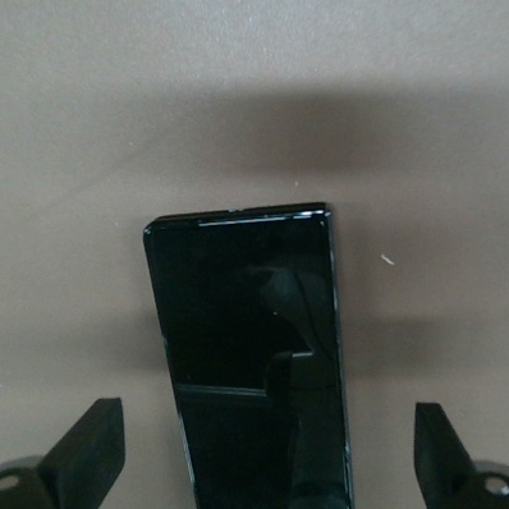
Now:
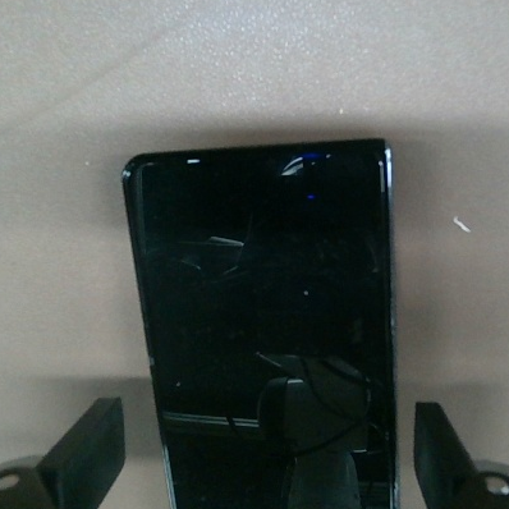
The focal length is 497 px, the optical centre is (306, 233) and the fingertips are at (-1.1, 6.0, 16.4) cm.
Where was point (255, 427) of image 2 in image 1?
[262, 396]
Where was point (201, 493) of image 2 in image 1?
[209, 452]
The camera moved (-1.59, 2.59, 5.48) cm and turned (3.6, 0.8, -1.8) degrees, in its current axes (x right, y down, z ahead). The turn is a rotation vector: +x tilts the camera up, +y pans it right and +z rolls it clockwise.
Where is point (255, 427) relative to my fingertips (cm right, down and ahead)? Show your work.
Match in image 1: (262, 396)
Lens distortion: small
With the camera's turn undone = (262, 396) rotated by (-3.6, -0.8, 1.8) degrees = (248, 430)
Parallax in x = 248 − 255 = -7 px, too small to triangulate
Depth by eye ≈ 14.4 cm
Right of the camera = (x − centre x) × depth ÷ focal length = (255 − 306) × 14.4 ÷ 497 = -1.5 cm
Down from the camera = (y − centre y) × depth ÷ focal length = (427 − 233) × 14.4 ÷ 497 = 5.6 cm
Offset = (right, down, depth) − fingertips = (-1.5, 5.6, 14.4) − (-1.1, 6.0, 16.4) = (-0.4, -0.4, -2.0) cm
If I closed now, would that point be between the fingertips? yes
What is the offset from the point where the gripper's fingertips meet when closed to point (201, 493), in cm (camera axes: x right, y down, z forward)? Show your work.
Match in image 1: (209, 452)
Lens distortion: small
With the camera's turn undone = (209, 452) rotated by (-3.6, -0.8, 1.8) degrees = (191, 488)
Parallax in x = 191 − 201 = -10 px
Pixels from centre = 191 − 306 = -115 px
Depth = (focal length × move right − pixels from centre × move ahead) ÷ parallax = (497 × (-1.59) − (-115) × 5.48) ÷ (-10) = (-790.23 − (-630.2)) ÷ (-10) = -160.03 ÷ (-10) = 16.0 cm
Right of the camera = (x − centre x) × depth ÷ focal length = (201 − 306) × 16.0 ÷ 497 = -3.4 cm
Down from the camera = (y − centre y) × depth ÷ focal length = (493 − 233) × 16.0 ÷ 497 = 8.4 cm
Offset = (right, down, depth) − fingertips = (-3.4, 8.4, 16.0) − (-1.1, 6.0, 16.4) = (-2.3, 2.4, -0.4) cm
If I closed now, would that point be between the fingertips? no
